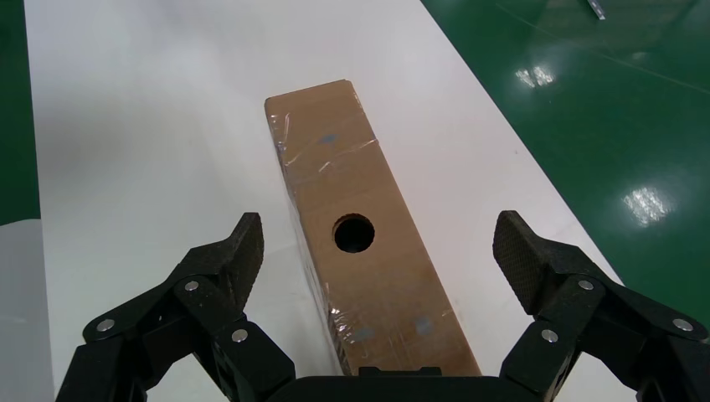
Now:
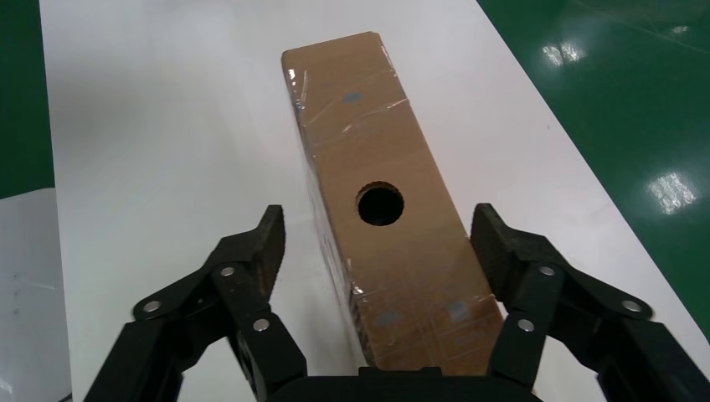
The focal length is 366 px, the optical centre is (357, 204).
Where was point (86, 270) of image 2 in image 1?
[73, 300]
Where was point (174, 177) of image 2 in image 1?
[161, 206]
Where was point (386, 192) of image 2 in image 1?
[359, 222]
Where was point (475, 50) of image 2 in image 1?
[449, 78]
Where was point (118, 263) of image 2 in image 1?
[105, 292]
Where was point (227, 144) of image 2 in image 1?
[213, 172]
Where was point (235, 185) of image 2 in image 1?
[221, 212]
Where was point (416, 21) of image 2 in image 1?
[393, 52]
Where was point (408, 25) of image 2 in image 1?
[385, 56]
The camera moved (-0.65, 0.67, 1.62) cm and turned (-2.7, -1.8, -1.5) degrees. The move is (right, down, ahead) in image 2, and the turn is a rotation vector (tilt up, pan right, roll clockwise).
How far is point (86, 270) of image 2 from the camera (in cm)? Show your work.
Match in image 1: (73, 300)
Lens distortion: small
Corrected for the turn = (73, 300) rotated by (2.7, 1.8, 1.5) degrees = (92, 273)
Parallax in x = 92 - 86 = 6 px, too small to triangulate
Depth by eye ≈ 37.9 cm
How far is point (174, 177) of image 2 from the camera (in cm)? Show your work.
Match in image 1: (161, 206)
Lens distortion: small
Corrected for the turn = (161, 206) rotated by (2.7, 1.8, 1.5) degrees = (176, 184)
Parallax in y = 184 - 177 = 7 px, too small to triangulate
Depth by eye ≈ 41.4 cm
